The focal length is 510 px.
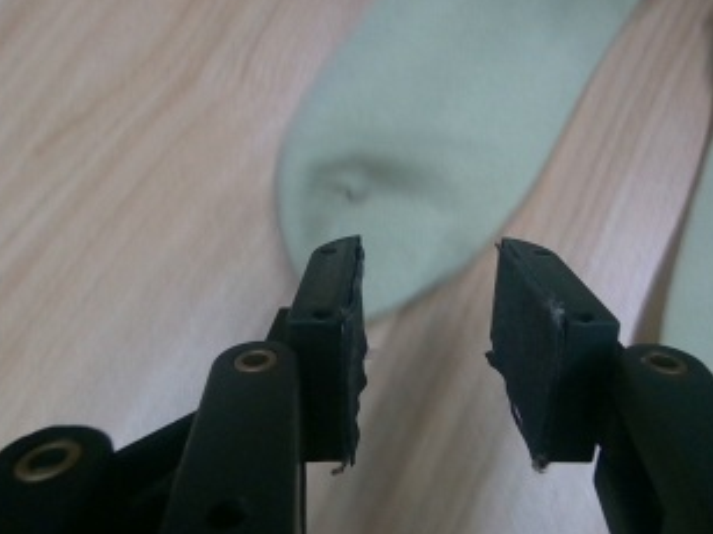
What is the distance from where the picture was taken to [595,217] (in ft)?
0.472

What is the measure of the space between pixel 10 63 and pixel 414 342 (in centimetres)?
17.1

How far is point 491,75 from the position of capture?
0.528 ft

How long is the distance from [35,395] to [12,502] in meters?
0.108

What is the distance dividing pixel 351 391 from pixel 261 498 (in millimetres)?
37

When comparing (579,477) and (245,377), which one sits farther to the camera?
(579,477)

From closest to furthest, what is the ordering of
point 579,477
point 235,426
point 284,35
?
point 235,426, point 579,477, point 284,35

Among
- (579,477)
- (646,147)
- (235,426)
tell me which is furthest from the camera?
(646,147)

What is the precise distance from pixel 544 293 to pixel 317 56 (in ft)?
0.410

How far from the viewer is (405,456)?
0.430 feet

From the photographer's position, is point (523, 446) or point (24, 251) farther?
point (24, 251)

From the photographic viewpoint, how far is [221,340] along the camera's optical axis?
14.5 cm

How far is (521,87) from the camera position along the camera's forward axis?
0.159 meters

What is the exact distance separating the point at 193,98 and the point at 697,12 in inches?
6.67

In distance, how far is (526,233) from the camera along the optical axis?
145 millimetres

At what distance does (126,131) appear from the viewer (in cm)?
16.9

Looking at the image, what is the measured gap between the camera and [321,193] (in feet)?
0.510

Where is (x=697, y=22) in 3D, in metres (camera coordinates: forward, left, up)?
(0.158, -0.112, 0.081)

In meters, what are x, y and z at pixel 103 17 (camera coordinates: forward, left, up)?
(0.184, 0.091, 0.090)

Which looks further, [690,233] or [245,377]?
[690,233]

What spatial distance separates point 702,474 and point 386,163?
0.122m

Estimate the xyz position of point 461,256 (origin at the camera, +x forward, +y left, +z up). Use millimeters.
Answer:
(145, -30, 3)

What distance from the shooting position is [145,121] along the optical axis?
0.169 metres
